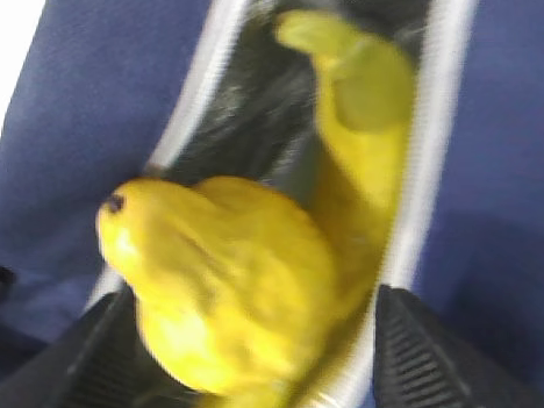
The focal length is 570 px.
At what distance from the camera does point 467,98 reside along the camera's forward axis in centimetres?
11.8

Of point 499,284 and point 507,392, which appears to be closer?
point 507,392

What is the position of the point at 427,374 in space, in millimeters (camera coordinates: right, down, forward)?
(24, 27, 90)

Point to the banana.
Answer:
(358, 147)

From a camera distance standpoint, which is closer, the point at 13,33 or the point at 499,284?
the point at 499,284

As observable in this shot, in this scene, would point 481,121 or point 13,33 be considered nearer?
point 481,121

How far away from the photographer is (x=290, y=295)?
14.0 centimetres

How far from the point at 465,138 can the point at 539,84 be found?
0.02m

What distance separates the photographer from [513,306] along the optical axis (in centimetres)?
11.5

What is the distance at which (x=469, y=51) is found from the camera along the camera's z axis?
11.8 centimetres

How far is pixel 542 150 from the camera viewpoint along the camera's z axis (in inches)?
4.45

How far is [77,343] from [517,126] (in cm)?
9.2

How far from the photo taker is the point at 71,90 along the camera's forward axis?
148 millimetres

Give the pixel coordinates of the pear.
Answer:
(226, 286)

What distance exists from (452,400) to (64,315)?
135 mm

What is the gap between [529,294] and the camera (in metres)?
0.11

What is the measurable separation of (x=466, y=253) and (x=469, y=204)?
1.0cm

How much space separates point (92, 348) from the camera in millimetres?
91

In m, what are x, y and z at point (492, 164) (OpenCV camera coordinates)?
(0.044, -0.008, 0.117)
